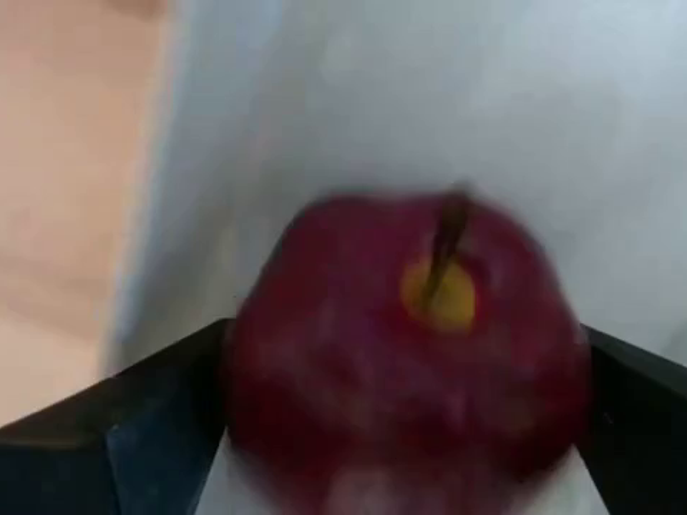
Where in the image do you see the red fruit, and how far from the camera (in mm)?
(410,351), 77 mm

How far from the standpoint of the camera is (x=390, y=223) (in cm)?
8.8

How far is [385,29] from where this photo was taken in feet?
0.35

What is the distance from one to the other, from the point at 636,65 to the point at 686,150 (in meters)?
0.03

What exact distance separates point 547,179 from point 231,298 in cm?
10.0

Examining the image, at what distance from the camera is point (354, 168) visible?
12.5 centimetres

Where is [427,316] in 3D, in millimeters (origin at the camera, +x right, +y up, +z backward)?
(14, -10, -80)

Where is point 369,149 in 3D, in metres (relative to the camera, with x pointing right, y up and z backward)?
(0.007, 0.028, -0.122)

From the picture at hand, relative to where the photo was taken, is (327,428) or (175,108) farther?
(175,108)

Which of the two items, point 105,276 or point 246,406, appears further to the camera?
point 105,276

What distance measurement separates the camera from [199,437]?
0.07m

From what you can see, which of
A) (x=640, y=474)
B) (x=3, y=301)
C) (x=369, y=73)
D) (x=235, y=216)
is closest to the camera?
(x=640, y=474)

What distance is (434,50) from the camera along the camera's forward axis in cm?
10.8

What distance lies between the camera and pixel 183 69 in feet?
0.38

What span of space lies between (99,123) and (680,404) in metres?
0.14

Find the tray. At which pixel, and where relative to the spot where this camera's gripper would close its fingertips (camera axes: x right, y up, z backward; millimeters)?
(321, 99), offset (-18, 58, -8)

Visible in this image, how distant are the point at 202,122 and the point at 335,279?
67 millimetres

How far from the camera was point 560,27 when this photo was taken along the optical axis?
0.340 feet

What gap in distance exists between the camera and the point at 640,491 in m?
0.07
